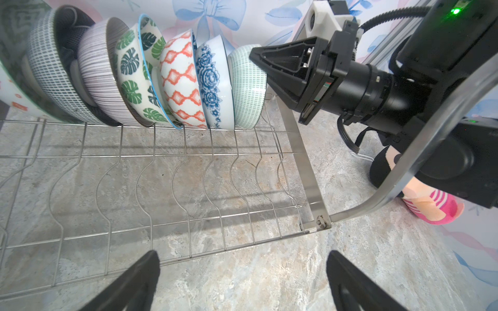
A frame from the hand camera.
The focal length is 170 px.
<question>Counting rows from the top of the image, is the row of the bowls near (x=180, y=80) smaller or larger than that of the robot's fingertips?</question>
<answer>Smaller</answer>
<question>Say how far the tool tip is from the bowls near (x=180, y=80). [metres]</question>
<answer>Roughly 0.177 metres</answer>
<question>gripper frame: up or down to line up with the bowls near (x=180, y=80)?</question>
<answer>Up</answer>
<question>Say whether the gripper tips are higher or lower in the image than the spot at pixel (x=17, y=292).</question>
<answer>Higher</answer>
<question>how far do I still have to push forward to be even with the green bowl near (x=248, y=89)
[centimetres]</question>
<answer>Roughly 16.8 centimetres</answer>
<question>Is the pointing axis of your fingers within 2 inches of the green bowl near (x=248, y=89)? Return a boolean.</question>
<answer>False</answer>
